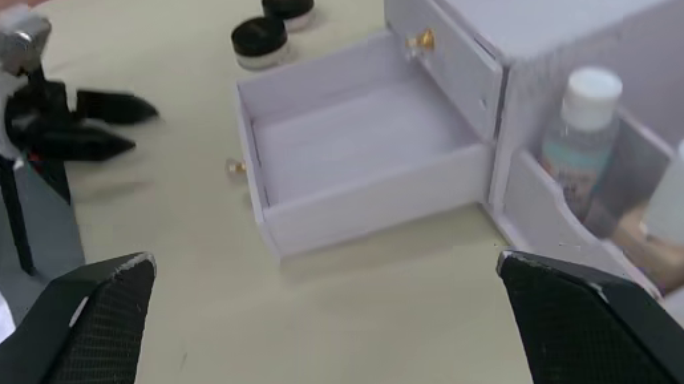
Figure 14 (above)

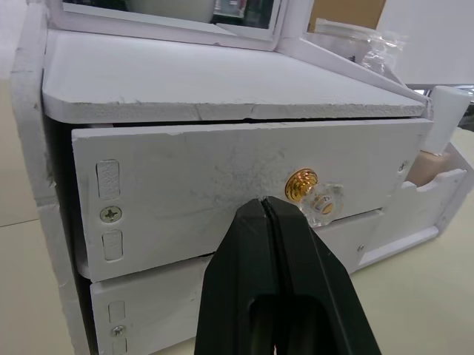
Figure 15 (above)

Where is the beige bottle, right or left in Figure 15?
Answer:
right
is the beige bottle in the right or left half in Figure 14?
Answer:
right
